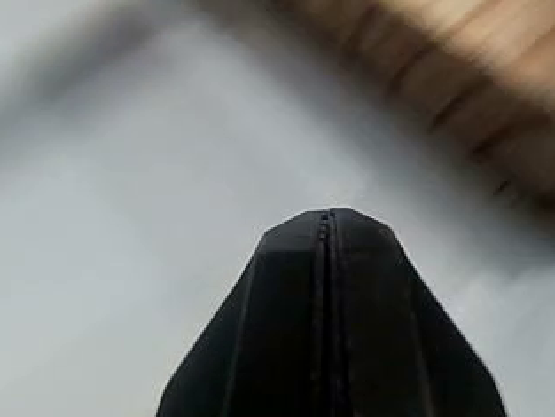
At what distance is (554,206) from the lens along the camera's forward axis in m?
0.11

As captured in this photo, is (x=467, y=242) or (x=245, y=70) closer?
(x=467, y=242)

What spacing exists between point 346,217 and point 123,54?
89mm

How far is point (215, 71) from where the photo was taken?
0.14 metres

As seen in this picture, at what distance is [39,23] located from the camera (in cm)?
15.0

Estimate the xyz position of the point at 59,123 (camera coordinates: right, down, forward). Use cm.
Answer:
(-5.3, -2.1, 13.6)

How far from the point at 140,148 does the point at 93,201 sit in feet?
0.05

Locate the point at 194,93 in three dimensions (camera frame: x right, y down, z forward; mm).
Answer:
(-21, -29, 135)

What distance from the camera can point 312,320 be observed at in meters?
0.07

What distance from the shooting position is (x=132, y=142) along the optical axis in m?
0.13

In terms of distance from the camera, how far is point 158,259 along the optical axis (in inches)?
4.62

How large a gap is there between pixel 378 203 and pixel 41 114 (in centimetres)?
8.6

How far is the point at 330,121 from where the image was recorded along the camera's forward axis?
0.12 meters

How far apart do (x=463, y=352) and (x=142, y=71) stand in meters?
0.11

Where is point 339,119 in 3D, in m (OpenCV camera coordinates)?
(0.015, -0.021, 0.124)

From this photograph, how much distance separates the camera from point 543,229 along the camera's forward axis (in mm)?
107

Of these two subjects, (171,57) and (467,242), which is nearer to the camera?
(467,242)

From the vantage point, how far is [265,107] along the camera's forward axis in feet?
0.43

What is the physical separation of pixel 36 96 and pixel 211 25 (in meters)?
0.05
